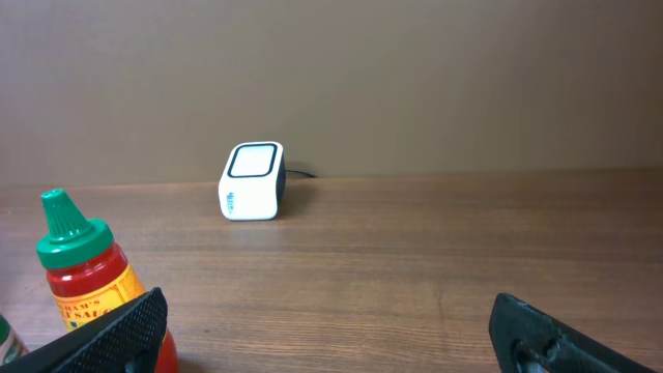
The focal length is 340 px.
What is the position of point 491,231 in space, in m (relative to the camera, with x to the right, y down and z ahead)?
(0.215, 0.061, 0.442)

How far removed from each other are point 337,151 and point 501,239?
1.020 ft

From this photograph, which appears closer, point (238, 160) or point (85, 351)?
point (85, 351)

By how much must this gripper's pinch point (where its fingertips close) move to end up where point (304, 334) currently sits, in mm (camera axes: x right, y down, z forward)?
(-23, 106, 222)

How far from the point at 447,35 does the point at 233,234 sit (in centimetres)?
44.5

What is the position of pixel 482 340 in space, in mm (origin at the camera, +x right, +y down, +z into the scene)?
(136, 137, 296)

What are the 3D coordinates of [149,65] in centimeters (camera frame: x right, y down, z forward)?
(-31.1, -20.9, 58.1)

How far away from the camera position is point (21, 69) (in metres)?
0.603

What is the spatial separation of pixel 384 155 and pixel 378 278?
0.289 meters

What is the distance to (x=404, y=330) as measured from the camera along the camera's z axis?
31.2 centimetres

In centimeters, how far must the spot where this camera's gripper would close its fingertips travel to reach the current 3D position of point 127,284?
19.9

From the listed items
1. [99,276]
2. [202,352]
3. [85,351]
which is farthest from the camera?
[202,352]

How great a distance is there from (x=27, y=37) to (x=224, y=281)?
0.574 meters

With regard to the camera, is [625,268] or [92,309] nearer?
[92,309]

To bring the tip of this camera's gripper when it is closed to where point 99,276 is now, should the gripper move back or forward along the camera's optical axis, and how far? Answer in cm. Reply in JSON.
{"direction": "forward", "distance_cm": 12.2}

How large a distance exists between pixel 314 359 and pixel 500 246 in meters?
0.267

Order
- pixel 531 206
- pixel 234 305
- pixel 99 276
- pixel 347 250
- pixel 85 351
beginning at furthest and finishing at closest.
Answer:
pixel 531 206
pixel 347 250
pixel 234 305
pixel 99 276
pixel 85 351

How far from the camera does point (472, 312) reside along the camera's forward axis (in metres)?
0.324

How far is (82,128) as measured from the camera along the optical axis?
25.36 inches

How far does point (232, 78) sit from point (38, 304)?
16.21 inches

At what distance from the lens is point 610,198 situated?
494 millimetres

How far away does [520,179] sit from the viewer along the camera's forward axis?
1.868 feet

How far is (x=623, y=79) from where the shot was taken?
52.5 centimetres

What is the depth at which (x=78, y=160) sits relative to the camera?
26.56 inches

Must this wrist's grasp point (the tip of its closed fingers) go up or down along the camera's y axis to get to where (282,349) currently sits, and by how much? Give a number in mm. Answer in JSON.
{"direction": "down", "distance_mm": 113}

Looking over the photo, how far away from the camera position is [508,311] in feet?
0.282

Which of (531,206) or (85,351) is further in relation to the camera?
(531,206)
